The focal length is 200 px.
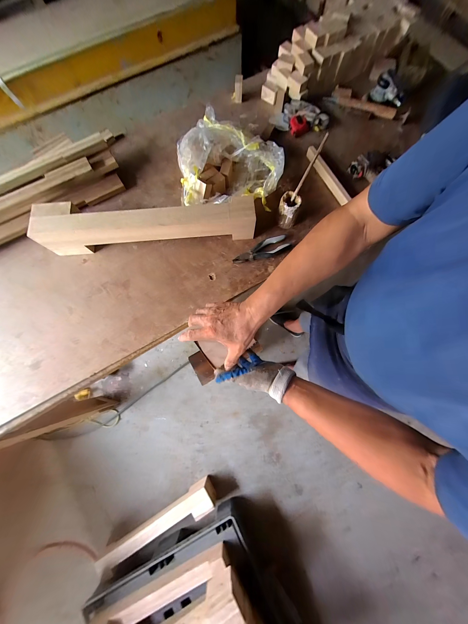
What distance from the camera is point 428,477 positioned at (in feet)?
0.823

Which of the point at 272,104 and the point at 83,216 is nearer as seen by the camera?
the point at 83,216

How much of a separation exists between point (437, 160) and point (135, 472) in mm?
1629

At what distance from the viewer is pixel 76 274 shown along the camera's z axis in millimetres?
662

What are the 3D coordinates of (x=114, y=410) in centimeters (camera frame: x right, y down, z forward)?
(-72.3, 59.6, 120.8)

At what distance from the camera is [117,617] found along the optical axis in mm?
854

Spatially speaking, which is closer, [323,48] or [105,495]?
[323,48]

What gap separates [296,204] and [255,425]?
1.162m

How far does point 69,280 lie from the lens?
0.654m

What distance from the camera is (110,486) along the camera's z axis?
1.145 meters

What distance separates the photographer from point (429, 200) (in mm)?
231

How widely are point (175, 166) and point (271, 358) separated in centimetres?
106.8

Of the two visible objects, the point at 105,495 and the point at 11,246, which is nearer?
the point at 11,246

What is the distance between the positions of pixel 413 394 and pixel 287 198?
586mm

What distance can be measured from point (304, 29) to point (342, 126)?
0.285 meters

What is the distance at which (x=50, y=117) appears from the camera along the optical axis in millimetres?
1238

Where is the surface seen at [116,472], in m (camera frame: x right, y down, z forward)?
(-0.680, 0.927, 1.156)

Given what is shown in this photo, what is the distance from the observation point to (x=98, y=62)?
1.020m

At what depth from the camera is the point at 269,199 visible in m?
0.676

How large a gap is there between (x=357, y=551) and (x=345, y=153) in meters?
1.890

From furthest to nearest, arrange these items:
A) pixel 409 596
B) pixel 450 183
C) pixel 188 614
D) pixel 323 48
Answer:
pixel 409 596 > pixel 188 614 > pixel 323 48 > pixel 450 183

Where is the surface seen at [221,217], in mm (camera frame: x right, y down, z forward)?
(-37, -276, 586)

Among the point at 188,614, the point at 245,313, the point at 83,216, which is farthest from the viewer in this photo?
the point at 188,614
